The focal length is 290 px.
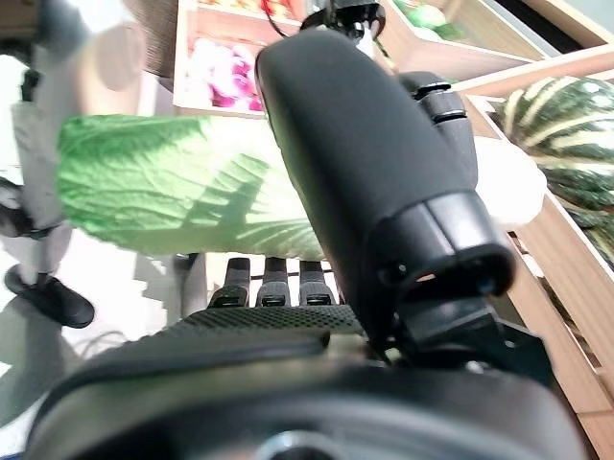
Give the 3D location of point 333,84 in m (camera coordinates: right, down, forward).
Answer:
(0.007, -0.034, 0.071)

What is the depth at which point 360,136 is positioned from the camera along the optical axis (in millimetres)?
64

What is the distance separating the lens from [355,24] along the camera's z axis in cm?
23.4

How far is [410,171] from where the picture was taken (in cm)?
5.8

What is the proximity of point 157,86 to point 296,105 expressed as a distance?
137.3 centimetres

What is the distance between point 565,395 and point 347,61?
18.34 inches

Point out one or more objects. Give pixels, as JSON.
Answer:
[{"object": "cabbage", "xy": [173, 182]}]

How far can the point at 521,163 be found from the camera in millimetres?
195

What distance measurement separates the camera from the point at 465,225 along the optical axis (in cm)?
5.4

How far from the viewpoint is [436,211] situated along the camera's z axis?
54 mm

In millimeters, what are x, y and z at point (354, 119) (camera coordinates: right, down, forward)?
(12, -24, 66)

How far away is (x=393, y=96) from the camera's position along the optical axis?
0.07 m

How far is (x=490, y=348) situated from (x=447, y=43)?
0.62 meters

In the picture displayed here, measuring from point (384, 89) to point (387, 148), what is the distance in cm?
1.8

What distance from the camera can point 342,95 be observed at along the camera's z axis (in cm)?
6.9

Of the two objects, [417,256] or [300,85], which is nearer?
[417,256]

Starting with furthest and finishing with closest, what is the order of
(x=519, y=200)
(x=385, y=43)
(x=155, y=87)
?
(x=155, y=87) > (x=385, y=43) > (x=519, y=200)
